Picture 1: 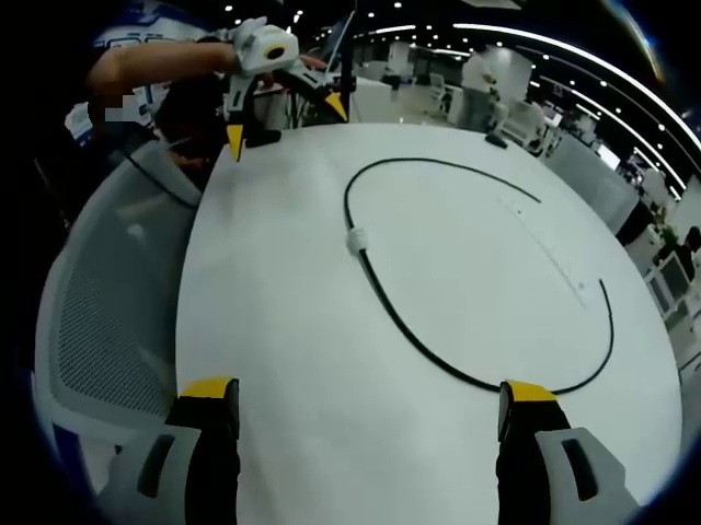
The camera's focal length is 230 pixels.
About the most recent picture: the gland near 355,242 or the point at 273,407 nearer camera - the point at 273,407
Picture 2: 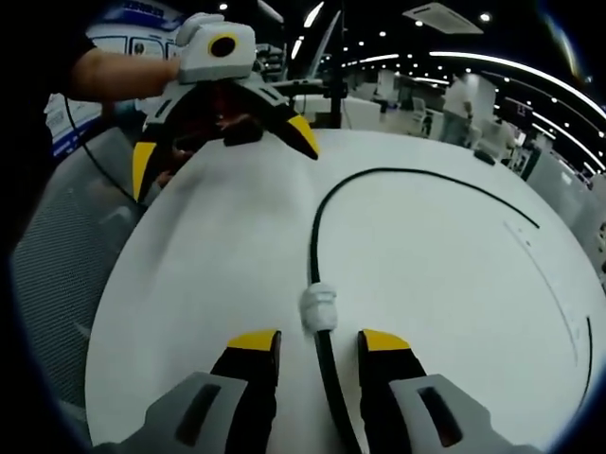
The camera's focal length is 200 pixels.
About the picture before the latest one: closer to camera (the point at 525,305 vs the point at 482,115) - the point at 525,305
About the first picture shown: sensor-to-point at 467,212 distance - 36cm
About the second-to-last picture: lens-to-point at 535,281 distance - 28cm
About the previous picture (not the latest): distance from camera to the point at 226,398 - 8cm
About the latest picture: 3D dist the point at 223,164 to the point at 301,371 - 35cm
